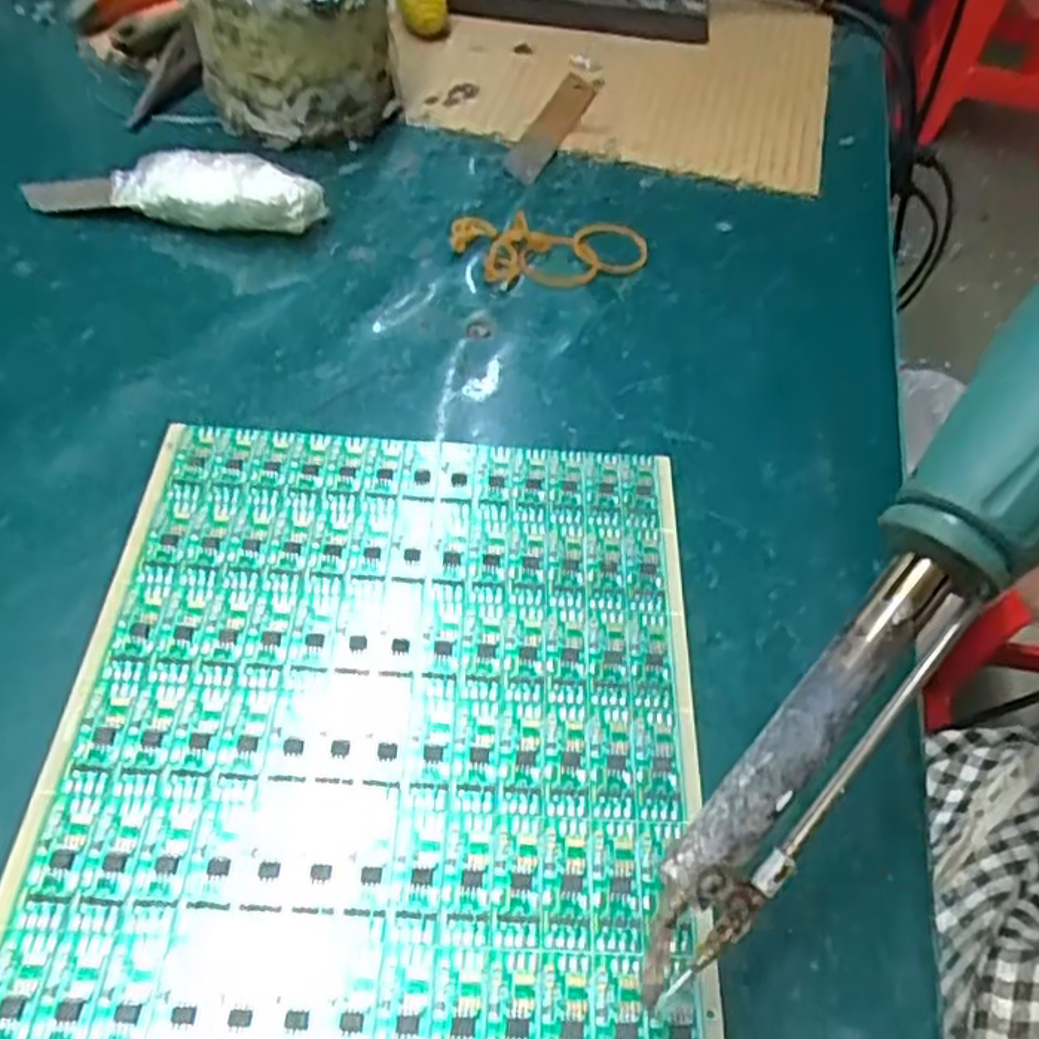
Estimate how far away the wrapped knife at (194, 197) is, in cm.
35.4
